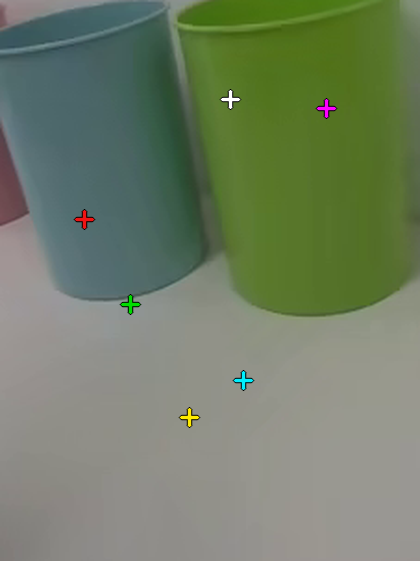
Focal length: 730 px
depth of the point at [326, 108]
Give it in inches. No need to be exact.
18
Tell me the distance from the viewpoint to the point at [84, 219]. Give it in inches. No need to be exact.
23
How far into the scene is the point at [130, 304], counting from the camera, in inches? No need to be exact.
24
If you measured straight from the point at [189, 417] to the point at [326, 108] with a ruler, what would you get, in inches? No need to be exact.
9
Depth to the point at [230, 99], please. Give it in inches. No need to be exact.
19
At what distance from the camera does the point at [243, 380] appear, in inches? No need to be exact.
20
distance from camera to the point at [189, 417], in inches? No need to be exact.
19
